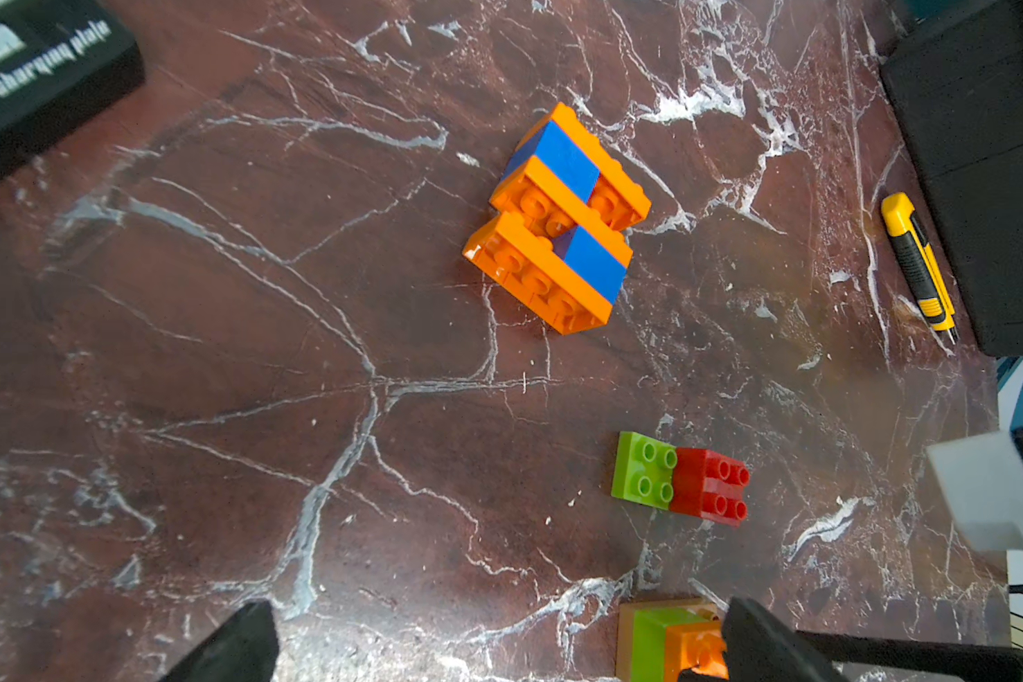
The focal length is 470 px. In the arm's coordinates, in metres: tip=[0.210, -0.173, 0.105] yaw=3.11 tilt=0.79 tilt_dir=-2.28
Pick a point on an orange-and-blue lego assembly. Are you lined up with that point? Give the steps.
Orange-and-blue lego assembly: pixel (557, 253)
Spot straight below the gripper: (362, 528)
Error right in the picture ~ 0.073 m
Error up in the picture ~ 0.104 m
Picture right, in the arm's axes = (cos(yaw), sin(yaw)) = (cos(3.11), sin(3.11)) = (-1.000, 0.032)
Picture up, in the arm's axes = (-sin(yaw), cos(yaw)) = (-0.032, -1.000)
Move = error right * picture right + error up * picture up = 0.073 * (-1.000, 0.032) + 0.104 * (-0.032, -1.000) = (-0.076, -0.102) m
Target = tip + move = (0.210, -0.173) + (-0.076, -0.102) = (0.134, -0.275) m
Length of the move = sqrt((-0.076)**2 + (-0.102)**2) = 0.127 m
Lined up (within 0.02 m)? 0.127 >= 0.02, so no
